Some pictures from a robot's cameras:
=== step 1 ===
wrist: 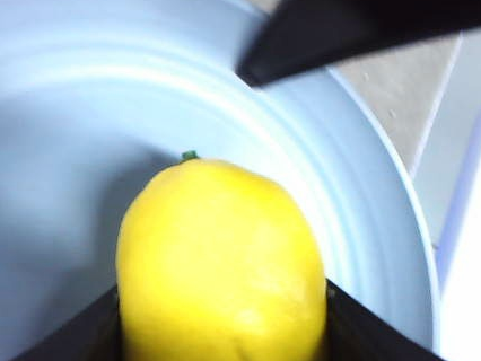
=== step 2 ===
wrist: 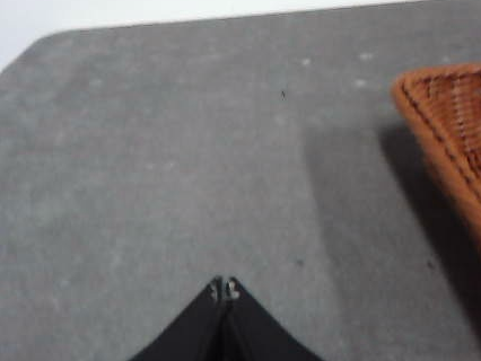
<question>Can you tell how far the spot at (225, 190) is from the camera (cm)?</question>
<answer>37.4 centimetres</answer>
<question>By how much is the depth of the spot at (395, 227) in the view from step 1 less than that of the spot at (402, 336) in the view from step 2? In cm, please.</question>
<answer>5.3 centimetres</answer>
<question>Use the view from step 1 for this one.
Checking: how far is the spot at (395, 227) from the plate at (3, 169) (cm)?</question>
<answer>14.7 centimetres</answer>
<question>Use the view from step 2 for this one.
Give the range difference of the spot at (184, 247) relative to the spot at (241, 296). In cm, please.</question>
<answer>20.6 centimetres</answer>
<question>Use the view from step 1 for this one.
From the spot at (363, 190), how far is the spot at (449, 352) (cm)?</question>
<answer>13.5 centimetres</answer>
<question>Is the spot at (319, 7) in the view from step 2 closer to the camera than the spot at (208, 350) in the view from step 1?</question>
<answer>nope</answer>
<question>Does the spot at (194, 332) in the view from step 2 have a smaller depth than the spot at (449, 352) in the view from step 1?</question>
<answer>yep</answer>
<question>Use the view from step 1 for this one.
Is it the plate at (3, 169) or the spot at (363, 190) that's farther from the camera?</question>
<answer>the spot at (363, 190)</answer>
